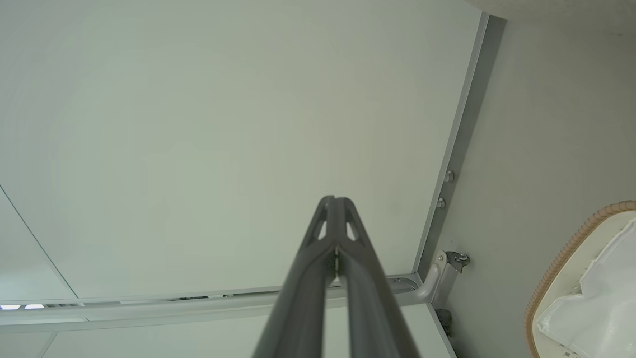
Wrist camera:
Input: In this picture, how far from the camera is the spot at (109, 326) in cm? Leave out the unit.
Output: 76.1
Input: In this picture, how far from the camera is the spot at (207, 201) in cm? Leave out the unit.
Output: 73.5
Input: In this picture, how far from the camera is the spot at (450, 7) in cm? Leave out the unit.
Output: 53.9
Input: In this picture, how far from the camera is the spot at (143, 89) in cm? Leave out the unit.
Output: 59.2
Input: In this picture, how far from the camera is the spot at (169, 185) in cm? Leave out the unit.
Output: 70.2
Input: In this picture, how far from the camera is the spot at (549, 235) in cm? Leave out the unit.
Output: 47.4
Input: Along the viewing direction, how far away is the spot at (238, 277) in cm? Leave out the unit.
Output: 86.9
